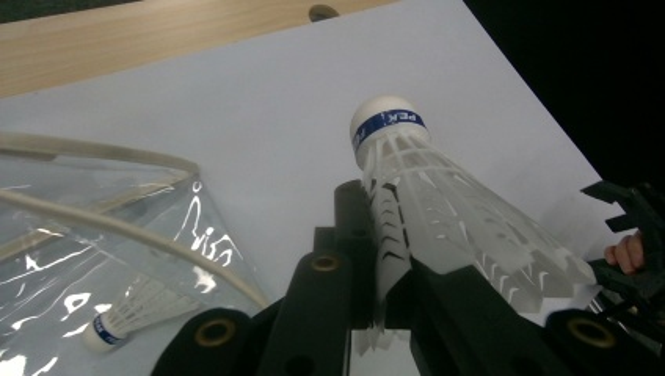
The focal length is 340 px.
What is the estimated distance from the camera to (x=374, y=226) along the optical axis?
0.086 metres

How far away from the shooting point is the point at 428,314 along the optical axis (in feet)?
0.217

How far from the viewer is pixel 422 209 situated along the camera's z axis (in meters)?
0.085

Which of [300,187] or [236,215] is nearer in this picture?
[236,215]

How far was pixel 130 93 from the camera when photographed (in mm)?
339

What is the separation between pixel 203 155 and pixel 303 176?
0.342ft

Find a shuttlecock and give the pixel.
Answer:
[438, 212]

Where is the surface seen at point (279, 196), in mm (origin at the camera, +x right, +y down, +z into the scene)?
(-55, 9, 353)

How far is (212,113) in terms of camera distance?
1.178ft

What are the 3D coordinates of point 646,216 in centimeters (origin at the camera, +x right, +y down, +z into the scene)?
(33.3, 3.1, 35.8)

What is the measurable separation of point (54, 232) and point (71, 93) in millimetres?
136

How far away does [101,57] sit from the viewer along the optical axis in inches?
14.22

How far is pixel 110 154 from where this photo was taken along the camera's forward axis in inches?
8.55

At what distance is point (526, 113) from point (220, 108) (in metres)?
0.444

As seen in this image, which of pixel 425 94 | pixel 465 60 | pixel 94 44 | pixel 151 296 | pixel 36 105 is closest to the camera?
pixel 151 296

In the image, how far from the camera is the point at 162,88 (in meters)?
0.351

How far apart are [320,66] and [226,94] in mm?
125

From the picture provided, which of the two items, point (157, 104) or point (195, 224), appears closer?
point (195, 224)
